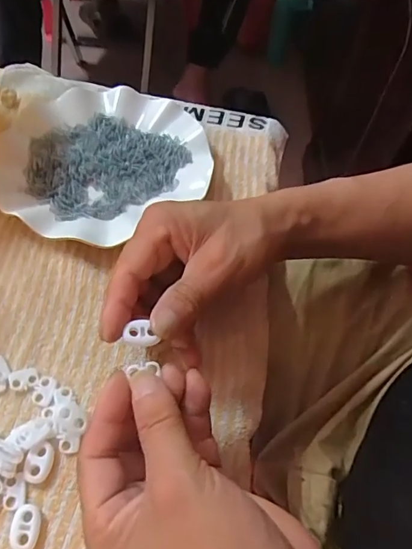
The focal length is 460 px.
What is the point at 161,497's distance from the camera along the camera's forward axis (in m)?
0.199

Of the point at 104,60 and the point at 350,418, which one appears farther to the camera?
the point at 104,60

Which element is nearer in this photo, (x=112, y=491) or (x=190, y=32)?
(x=112, y=491)

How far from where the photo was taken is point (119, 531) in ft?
0.682

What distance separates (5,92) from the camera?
0.423 m

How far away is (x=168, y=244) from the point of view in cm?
27.3

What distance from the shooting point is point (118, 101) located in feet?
1.382

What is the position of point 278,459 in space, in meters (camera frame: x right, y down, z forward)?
(0.055, 0.146, 0.393)

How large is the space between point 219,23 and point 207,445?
1199mm

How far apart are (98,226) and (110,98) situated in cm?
15.2

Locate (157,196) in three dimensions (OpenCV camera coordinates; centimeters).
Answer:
(-4.2, -6.7, 38.2)

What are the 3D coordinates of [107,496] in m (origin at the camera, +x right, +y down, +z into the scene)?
(-0.048, 0.104, 0.222)

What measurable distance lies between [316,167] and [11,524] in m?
0.944

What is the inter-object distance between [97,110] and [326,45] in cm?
115.7

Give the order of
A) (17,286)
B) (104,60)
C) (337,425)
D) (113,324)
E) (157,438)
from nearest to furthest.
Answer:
(157,438), (113,324), (17,286), (337,425), (104,60)

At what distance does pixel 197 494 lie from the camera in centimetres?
19.5

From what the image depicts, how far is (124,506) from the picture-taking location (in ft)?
0.712

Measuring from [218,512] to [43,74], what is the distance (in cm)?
45.0

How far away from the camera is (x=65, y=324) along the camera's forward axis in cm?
31.7

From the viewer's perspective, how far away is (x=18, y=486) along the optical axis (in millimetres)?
260

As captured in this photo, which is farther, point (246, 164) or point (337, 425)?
point (246, 164)

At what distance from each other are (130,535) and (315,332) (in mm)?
261

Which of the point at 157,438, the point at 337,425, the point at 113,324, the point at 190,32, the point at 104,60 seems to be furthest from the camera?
the point at 104,60
